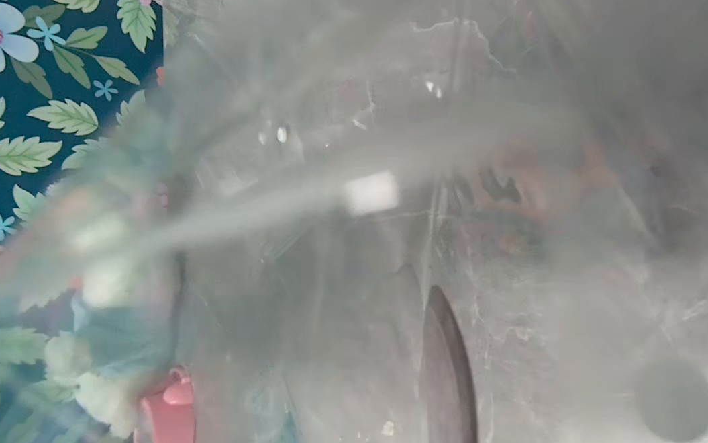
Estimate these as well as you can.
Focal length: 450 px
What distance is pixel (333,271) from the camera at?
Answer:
Its depth is about 0.359m.
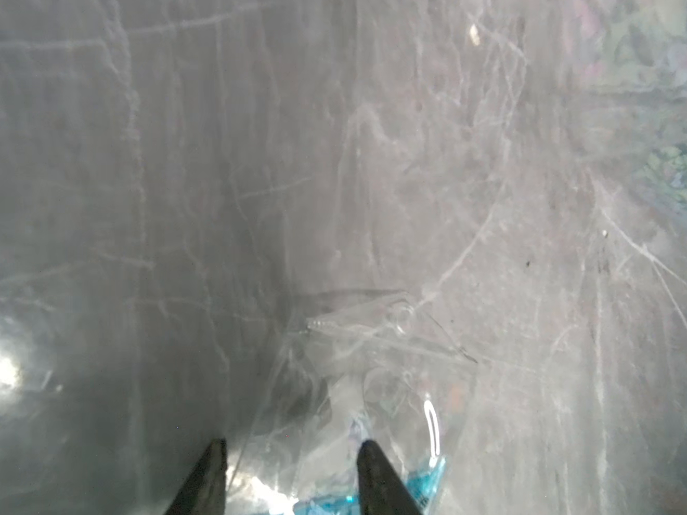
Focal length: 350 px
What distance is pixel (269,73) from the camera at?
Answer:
Its depth is about 0.088m.
